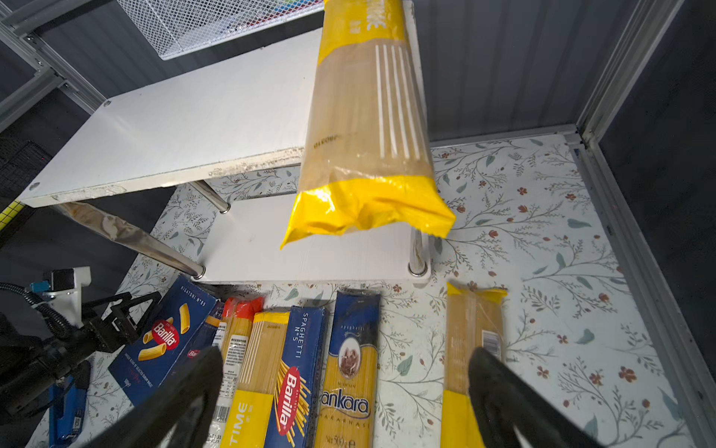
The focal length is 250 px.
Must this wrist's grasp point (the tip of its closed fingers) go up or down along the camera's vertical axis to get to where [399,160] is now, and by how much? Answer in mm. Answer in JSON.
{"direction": "up", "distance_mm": 77}

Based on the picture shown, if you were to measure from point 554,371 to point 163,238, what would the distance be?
0.94 metres

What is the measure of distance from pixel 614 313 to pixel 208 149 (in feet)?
1.84

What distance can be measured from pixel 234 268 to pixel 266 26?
41.2 cm

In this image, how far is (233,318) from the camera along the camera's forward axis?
0.49 metres

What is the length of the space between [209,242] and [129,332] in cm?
21.1

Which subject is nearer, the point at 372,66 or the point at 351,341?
the point at 372,66

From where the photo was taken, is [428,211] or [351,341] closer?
[428,211]

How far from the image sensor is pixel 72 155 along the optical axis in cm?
34.0

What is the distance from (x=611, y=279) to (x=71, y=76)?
121.6 cm

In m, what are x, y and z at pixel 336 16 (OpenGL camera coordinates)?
(-0.007, 0.169, -0.225)

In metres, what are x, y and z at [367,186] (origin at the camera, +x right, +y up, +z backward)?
(0.011, 0.015, -0.121)

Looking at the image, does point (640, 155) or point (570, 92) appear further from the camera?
point (570, 92)

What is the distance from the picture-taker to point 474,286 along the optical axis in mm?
431

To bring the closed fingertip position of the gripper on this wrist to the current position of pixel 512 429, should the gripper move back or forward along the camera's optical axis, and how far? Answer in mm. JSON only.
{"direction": "back", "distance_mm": 17}

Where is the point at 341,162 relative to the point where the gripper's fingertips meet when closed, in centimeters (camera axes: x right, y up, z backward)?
(-0.1, 7.7, -3.3)

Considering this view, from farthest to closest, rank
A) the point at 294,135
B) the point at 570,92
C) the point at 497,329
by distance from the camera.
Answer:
1. the point at 570,92
2. the point at 497,329
3. the point at 294,135

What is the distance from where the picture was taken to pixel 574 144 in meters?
0.52

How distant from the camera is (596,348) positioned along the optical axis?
1.127ft

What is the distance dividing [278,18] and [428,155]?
14.33 inches

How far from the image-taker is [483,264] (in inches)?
17.52

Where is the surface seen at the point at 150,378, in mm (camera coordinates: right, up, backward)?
(-344, -266, -443)

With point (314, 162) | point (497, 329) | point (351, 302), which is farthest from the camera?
point (351, 302)

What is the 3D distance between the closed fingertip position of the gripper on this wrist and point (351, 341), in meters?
0.36

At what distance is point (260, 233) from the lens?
0.55 meters

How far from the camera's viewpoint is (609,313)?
35.8cm

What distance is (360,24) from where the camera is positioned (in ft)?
0.68
